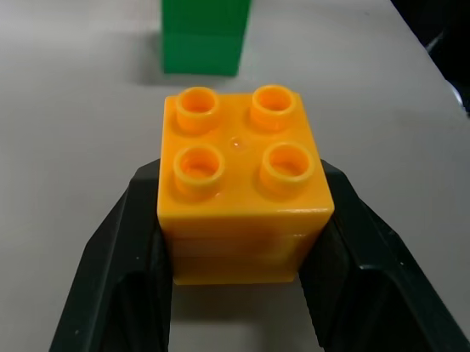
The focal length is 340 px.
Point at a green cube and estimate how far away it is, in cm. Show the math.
Position in the image: (206, 8)
Edge pixels: (161, 10), (249, 10)
Size in pixels = 249 - 161 = 88 px
Real size ≈ 3.1 cm
Depth = focal length * real size / size in pixels = 340 * 3.1 / 88 = 12.0 cm
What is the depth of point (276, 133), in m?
0.075
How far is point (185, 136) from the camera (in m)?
0.075
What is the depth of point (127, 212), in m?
0.068
